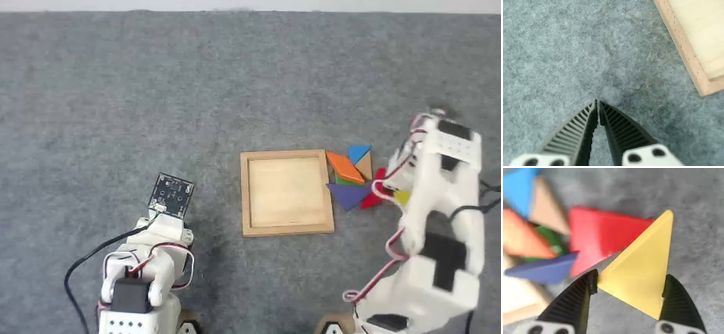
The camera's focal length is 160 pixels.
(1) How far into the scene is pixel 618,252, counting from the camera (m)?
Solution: In this image, the depth of pixel 618,252 is roughly 0.133 metres.
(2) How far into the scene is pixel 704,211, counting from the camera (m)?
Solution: In this image, the depth of pixel 704,211 is roughly 0.121 metres.
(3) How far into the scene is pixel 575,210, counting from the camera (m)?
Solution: In this image, the depth of pixel 575,210 is roughly 0.120 metres.
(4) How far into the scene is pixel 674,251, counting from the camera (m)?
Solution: In this image, the depth of pixel 674,251 is roughly 0.139 metres.
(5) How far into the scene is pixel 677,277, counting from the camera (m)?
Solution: In this image, the depth of pixel 677,277 is roughly 0.153 metres.
